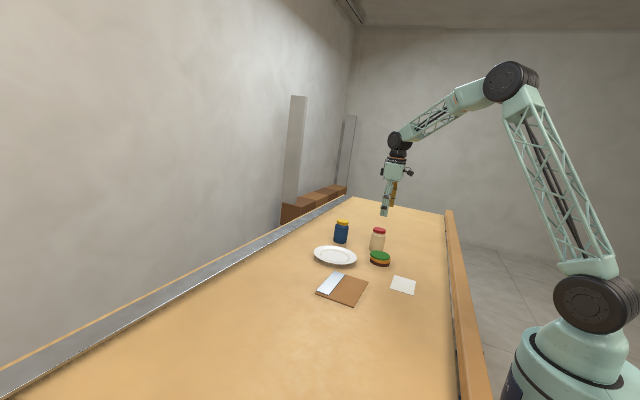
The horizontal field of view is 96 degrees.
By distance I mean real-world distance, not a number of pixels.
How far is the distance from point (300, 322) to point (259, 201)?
239.1 centimetres

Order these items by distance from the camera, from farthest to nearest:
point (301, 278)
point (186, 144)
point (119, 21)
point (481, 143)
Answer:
point (481, 143), point (186, 144), point (119, 21), point (301, 278)

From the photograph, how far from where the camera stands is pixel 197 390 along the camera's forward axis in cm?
65.9

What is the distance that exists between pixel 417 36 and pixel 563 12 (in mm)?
1810

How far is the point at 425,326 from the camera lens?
3.283ft

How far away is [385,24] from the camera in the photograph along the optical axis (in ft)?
14.990

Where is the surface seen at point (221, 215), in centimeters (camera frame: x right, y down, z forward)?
(-91.4, 14.4, 266.0)

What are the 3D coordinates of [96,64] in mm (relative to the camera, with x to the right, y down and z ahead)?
(-1162, -705, 1491)

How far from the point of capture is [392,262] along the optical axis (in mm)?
1490

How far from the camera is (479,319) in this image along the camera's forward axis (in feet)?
8.798

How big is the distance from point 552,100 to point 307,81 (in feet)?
11.458

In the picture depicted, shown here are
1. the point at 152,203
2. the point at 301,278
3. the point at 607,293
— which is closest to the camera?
the point at 607,293

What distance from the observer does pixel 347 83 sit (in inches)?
200.87

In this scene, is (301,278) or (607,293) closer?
(607,293)

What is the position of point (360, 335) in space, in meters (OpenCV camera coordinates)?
(0.129, 0.431, 0.913)

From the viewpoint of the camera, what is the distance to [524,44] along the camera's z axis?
4.090 meters

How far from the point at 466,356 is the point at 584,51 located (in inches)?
198.08

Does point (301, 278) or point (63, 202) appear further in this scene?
point (63, 202)

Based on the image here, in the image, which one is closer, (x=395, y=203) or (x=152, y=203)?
(x=152, y=203)

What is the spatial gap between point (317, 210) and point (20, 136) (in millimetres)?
1652

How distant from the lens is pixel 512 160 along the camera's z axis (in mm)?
4381

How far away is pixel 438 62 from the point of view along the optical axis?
4.532m

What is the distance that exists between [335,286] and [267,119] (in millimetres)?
2308
